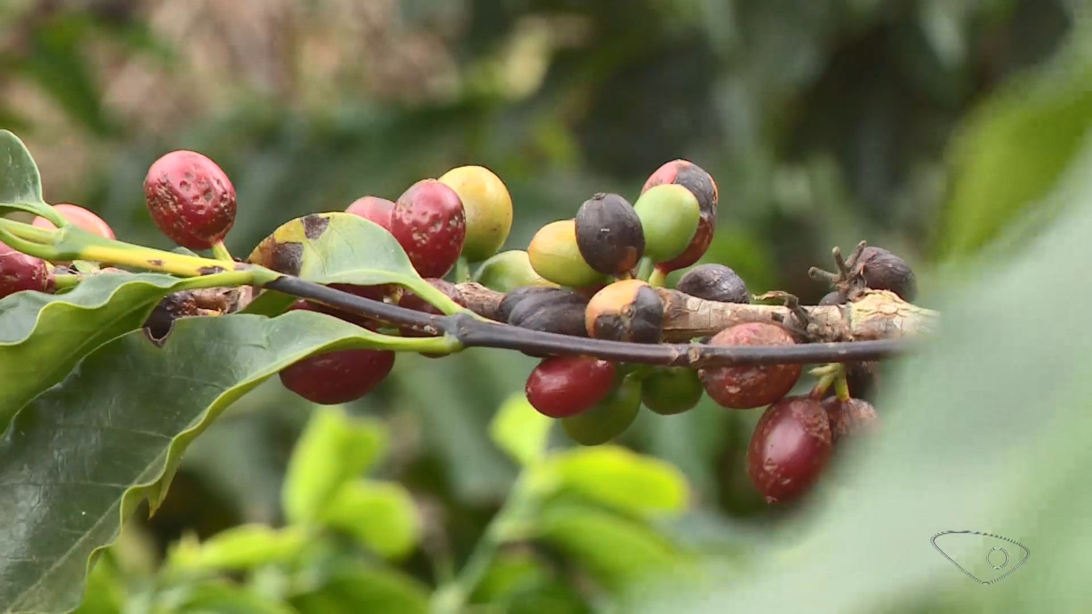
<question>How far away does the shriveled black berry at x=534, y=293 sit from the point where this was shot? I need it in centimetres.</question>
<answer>23.6 centimetres or so.</answer>
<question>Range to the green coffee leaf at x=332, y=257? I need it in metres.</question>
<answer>0.235 metres.</answer>
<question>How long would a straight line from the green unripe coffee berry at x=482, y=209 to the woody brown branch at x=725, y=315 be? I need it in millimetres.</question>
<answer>41 millimetres or so.</answer>
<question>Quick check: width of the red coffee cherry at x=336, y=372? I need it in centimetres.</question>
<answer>1.4 centimetres</answer>
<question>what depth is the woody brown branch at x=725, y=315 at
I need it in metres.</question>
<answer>The woody brown branch at x=725, y=315 sits about 0.236 metres away.</answer>
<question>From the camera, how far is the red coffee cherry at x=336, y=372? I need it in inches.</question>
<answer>Its depth is about 9.4 inches.</answer>
